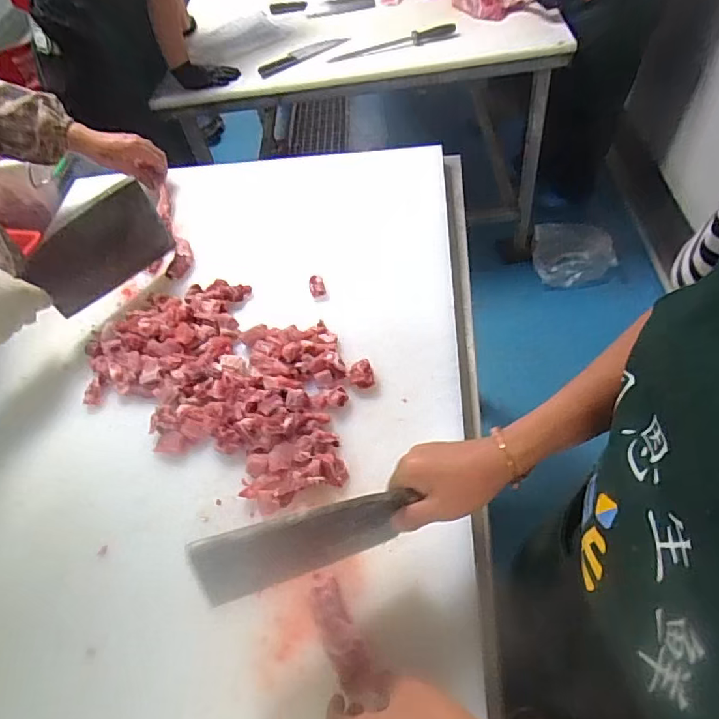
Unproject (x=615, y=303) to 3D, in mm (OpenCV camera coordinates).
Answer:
(855, -182, 1699)

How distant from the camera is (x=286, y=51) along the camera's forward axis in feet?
4.802

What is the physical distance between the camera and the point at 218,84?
4.538 ft

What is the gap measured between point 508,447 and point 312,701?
1.076 feet

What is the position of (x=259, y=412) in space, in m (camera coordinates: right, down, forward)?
(-0.130, 0.073, 0.691)

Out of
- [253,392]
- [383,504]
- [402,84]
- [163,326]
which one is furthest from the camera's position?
[402,84]

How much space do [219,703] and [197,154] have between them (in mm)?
1423

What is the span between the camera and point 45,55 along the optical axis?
4.096ft

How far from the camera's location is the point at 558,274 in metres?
1.757

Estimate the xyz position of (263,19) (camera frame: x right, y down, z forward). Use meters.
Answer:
(-0.263, -0.946, 1.533)

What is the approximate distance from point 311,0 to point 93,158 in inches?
39.59

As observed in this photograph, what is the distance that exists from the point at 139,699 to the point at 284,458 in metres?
0.294

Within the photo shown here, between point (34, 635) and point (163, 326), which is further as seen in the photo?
point (163, 326)

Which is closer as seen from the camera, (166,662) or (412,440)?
(166,662)

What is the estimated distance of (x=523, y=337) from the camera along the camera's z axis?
1677 millimetres

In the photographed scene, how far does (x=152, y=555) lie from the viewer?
2.067 feet

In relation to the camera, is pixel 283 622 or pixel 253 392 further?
pixel 253 392

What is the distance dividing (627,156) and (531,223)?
37.2cm

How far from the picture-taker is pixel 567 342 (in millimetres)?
1673

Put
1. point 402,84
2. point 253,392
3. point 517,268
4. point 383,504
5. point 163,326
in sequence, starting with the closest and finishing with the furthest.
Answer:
point 383,504 → point 253,392 → point 163,326 → point 402,84 → point 517,268

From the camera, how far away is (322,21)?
5.026 ft

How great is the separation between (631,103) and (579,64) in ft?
1.030

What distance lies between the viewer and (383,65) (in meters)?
1.364
